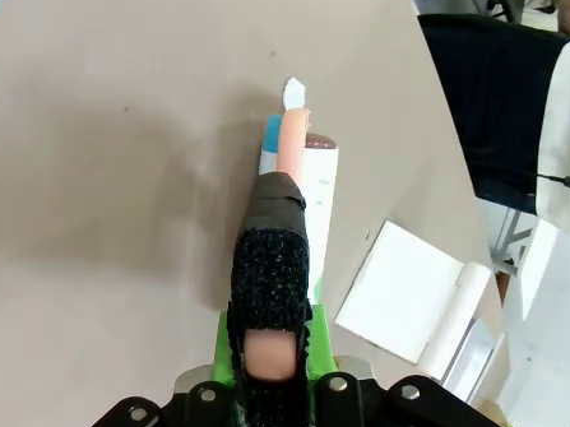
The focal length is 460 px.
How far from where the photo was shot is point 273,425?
11.8 cm

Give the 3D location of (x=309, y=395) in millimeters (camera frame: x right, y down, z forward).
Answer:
(7, 48, 115)

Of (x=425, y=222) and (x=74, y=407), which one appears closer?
(x=74, y=407)

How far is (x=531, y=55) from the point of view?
60.5 centimetres

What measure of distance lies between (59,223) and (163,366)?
0.382 ft

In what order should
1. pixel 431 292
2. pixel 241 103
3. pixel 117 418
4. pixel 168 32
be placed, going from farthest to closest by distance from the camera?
pixel 431 292, pixel 241 103, pixel 168 32, pixel 117 418

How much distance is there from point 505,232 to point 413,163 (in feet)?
4.393

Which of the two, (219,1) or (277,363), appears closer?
(277,363)

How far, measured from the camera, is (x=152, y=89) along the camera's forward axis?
0.202m

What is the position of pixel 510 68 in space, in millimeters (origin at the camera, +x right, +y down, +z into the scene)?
(347, -221, 625)

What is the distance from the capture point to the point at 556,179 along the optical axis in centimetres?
62.7

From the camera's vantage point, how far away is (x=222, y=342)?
0.439 feet

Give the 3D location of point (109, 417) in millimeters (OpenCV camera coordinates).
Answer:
(-40, 47, 93)

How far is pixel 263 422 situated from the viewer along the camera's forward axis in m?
0.118

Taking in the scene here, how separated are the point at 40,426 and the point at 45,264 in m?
0.094

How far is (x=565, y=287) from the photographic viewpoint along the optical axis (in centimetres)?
378.2

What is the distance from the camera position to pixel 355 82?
318 mm

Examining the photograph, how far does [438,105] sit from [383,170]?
0.110m

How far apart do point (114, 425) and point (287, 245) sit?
6.0 cm

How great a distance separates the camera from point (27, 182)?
0.170 metres

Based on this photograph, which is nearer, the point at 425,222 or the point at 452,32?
the point at 425,222

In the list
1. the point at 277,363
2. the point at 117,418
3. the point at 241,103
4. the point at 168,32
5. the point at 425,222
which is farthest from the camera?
the point at 425,222

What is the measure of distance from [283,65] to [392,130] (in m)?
0.148
